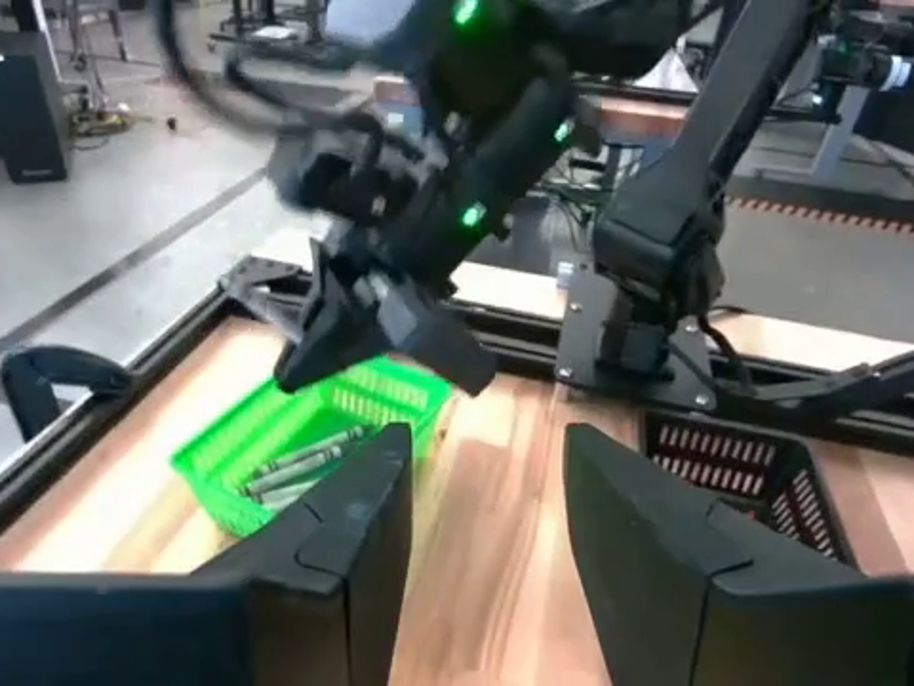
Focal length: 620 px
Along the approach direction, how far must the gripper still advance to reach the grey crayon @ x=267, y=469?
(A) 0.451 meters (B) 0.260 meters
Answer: B
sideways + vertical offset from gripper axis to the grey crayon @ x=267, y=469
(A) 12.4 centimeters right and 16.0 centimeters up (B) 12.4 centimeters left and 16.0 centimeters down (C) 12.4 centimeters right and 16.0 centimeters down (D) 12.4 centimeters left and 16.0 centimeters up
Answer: B
